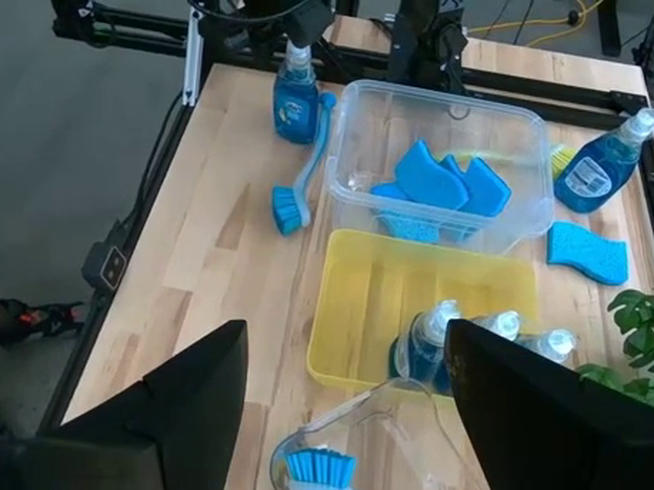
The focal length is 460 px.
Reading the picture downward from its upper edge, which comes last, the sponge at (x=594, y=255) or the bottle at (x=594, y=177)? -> The sponge.
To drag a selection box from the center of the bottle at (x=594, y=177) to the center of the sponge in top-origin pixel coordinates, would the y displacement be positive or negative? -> Positive.
